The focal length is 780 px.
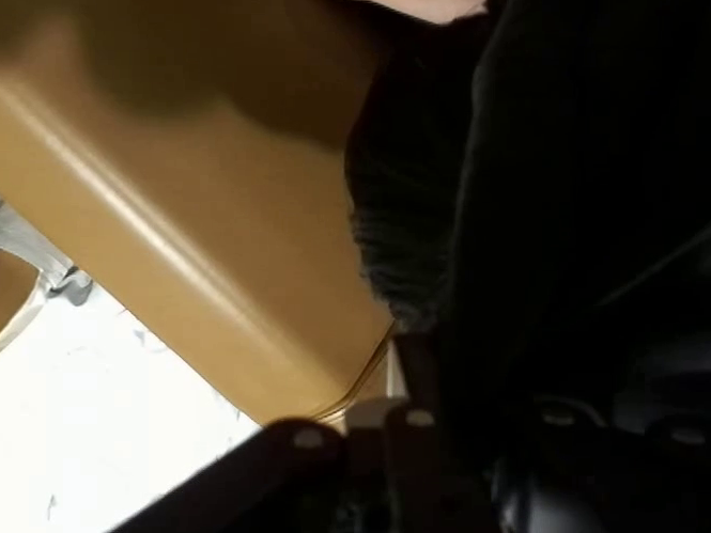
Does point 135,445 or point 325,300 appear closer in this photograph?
point 325,300

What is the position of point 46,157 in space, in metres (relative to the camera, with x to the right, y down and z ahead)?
(-0.276, -0.097, 0.691)

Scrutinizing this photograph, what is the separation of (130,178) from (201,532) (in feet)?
2.110

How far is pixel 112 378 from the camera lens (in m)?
1.097

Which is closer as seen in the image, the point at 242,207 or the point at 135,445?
the point at 242,207

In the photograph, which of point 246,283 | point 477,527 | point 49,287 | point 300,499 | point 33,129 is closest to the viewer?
point 477,527

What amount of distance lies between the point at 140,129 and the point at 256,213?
0.435ft

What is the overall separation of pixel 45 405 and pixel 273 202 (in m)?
0.621

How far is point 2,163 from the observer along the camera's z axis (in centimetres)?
70.9

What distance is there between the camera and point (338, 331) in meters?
0.808

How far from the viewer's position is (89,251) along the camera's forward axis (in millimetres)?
755

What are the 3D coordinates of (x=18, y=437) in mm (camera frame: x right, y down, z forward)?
(-551, 280, 1237)

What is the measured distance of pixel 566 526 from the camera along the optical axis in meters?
0.116

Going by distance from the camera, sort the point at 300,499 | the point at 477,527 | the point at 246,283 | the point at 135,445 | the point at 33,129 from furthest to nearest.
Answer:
the point at 135,445
the point at 246,283
the point at 33,129
the point at 300,499
the point at 477,527

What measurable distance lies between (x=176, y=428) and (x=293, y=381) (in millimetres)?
412

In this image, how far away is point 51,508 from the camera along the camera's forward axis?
54.22 inches

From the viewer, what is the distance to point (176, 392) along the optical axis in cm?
109.9

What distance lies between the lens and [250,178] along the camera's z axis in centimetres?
75.6

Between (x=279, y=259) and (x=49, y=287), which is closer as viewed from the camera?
(x=279, y=259)

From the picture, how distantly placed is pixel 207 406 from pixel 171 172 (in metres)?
0.490

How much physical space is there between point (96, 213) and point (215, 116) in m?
0.143

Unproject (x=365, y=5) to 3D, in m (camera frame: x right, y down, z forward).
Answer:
(0.009, -0.277, 0.856)

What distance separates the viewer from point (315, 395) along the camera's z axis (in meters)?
0.820
